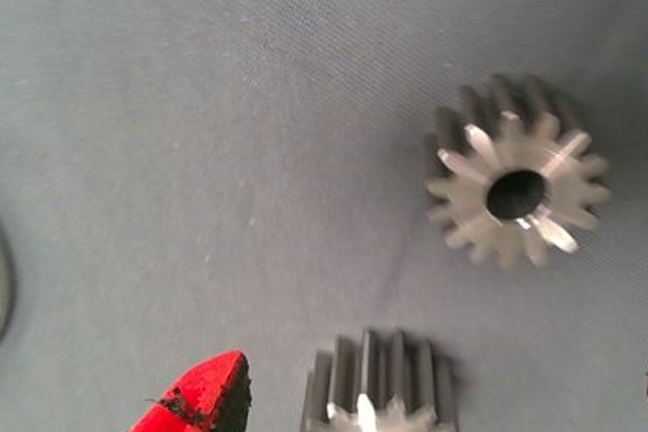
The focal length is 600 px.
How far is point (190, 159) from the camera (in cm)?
15.8
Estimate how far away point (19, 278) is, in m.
0.176
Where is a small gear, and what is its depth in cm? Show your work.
Pixel: (511, 186)
Opposite edges: (439, 176), (607, 166)
Apparent size = sqrt((607 - 439)^2 + (176 - 166)^2) = 168 px
Actual size: about 3.8 cm
Depth = focal length * actual size / apparent size = 600 * 3.8 / 168 = 13.6 cm
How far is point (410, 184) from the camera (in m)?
0.166
